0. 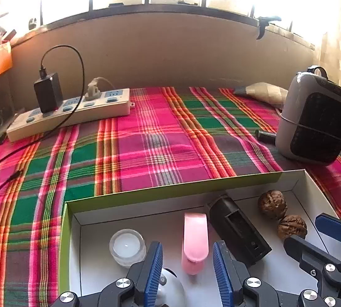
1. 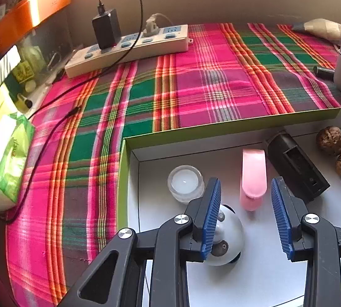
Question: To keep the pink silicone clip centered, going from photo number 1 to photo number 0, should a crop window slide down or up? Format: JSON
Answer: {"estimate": "down"}

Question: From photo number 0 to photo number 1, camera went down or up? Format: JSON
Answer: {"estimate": "down"}

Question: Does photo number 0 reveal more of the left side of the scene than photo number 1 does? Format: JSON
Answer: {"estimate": "no"}

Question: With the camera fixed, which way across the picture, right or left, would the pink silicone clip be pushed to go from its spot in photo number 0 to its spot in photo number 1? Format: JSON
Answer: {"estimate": "right"}

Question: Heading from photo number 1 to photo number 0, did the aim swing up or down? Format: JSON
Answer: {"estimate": "up"}

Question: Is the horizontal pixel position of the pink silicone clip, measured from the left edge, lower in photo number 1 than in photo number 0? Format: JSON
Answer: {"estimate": "no"}

